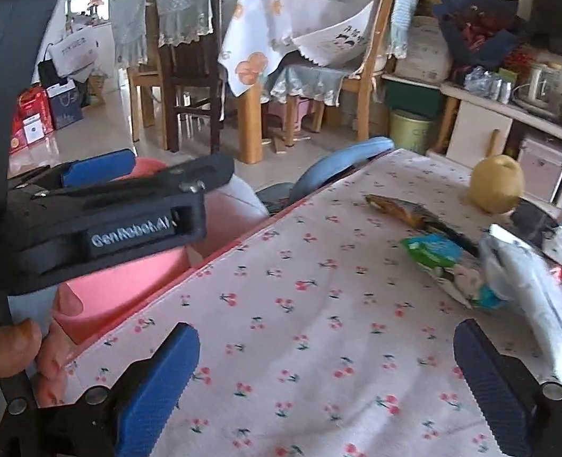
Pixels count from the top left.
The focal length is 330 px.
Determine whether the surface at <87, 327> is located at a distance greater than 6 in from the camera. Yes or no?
yes
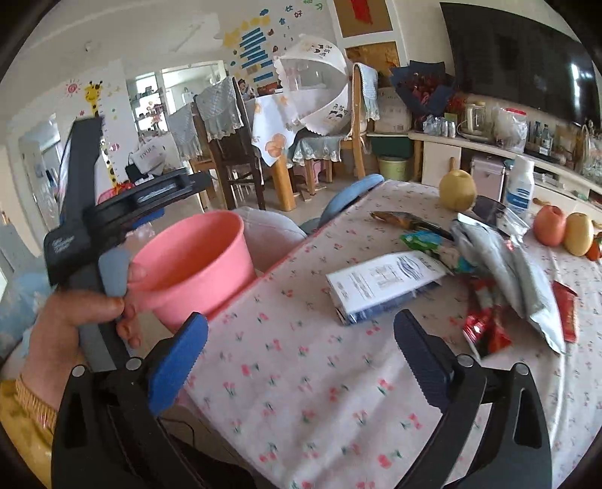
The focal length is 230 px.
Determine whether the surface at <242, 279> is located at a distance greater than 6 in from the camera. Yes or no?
yes
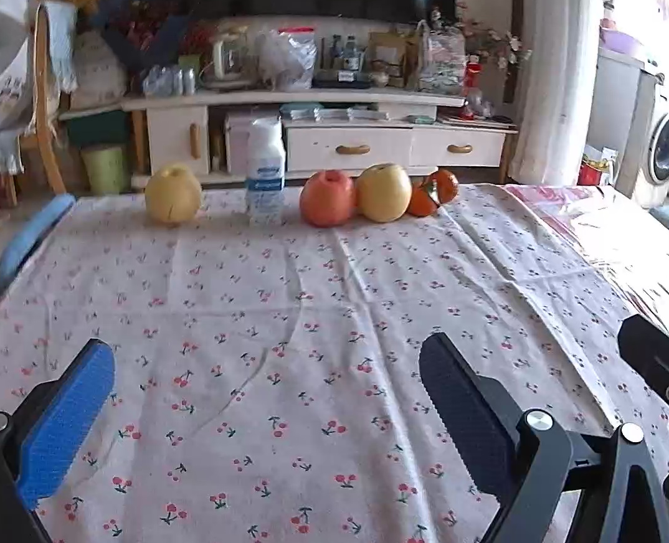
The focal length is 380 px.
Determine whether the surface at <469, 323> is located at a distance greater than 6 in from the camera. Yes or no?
yes
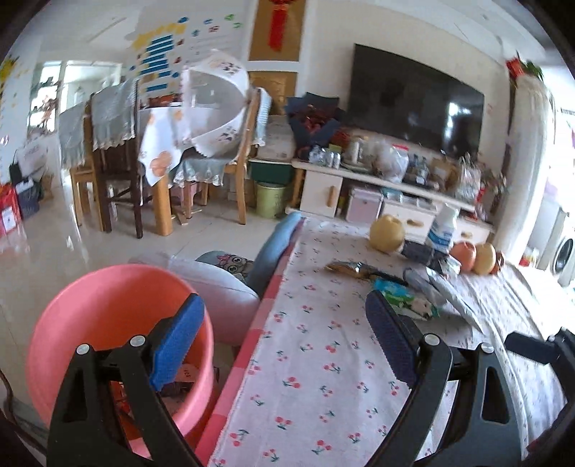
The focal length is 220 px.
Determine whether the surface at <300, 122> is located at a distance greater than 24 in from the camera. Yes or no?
yes
